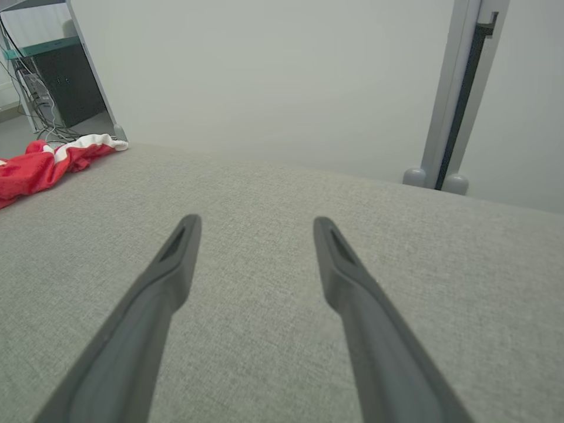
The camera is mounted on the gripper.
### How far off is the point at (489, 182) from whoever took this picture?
52.2 centimetres

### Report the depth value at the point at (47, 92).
166.6 centimetres

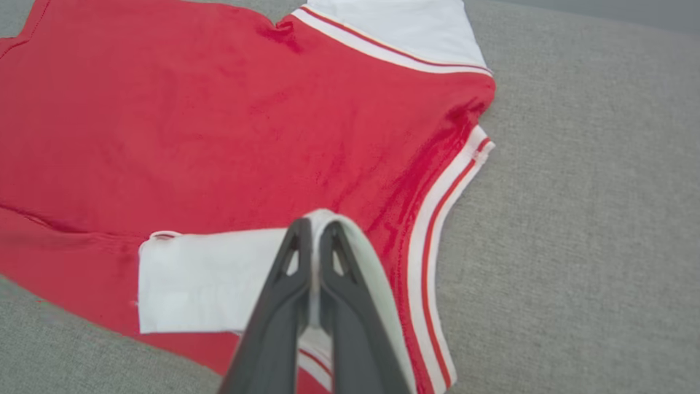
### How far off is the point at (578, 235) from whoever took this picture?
21.0 centimetres

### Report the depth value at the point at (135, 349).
19.2 centimetres

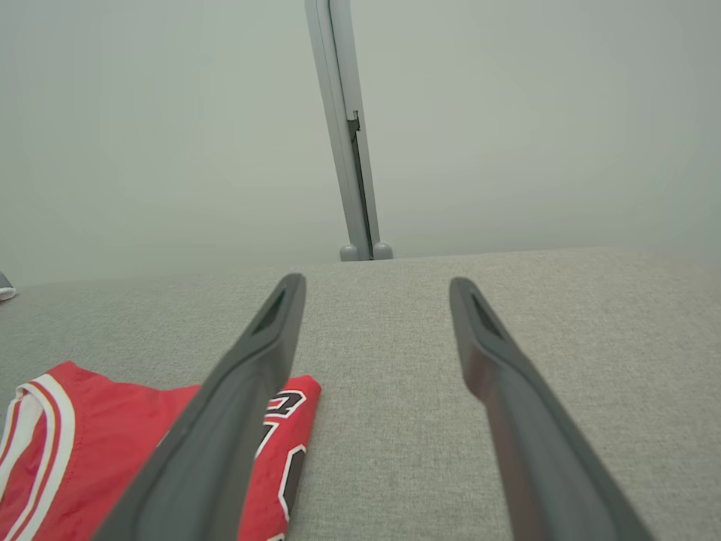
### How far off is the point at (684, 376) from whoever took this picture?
24.0 centimetres

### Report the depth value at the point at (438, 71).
56.1 centimetres

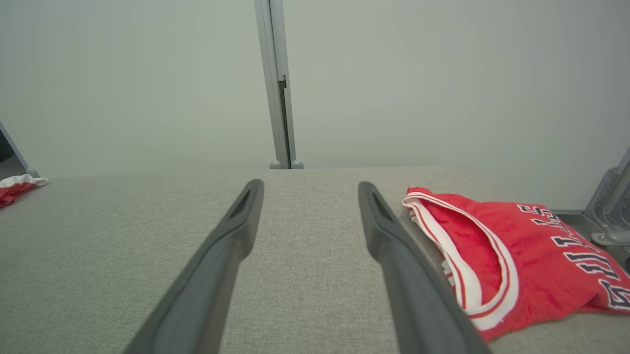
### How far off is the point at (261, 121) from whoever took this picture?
70.6 centimetres

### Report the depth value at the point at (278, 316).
21.2 centimetres

